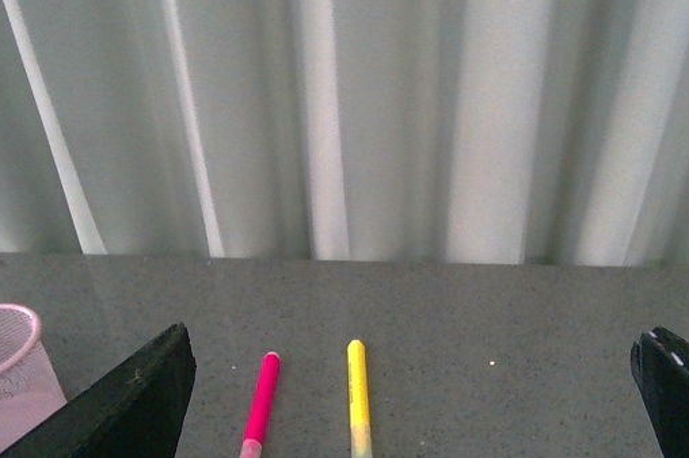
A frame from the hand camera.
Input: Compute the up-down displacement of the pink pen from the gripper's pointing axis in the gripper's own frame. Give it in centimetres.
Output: 28.6 down
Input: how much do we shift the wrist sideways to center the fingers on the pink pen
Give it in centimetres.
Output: 9.2 left
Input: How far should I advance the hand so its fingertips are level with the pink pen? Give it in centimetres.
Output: 21.4
